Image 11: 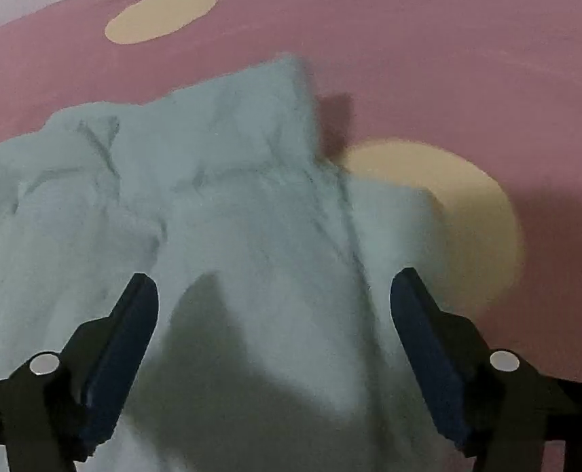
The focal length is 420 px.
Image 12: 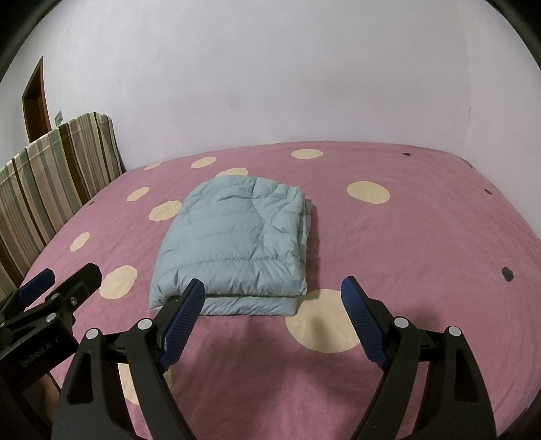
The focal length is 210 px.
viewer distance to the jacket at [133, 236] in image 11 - 0.164 m
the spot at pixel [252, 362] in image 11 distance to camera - 0.129 m
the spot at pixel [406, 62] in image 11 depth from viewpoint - 0.241 m
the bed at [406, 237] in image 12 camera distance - 0.288 m
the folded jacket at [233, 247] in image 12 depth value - 0.256 m
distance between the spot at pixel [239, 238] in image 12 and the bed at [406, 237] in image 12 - 0.262 m
